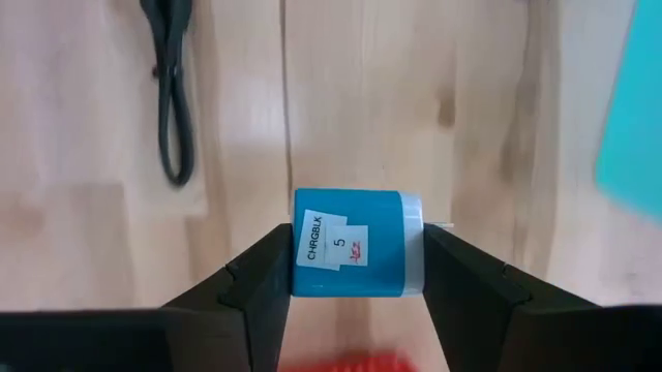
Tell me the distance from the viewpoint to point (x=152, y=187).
17.8 centimeters
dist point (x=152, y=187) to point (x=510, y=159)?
19.1 centimeters
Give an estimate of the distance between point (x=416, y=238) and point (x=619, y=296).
18.2 centimeters
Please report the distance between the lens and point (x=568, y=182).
18.1 centimeters
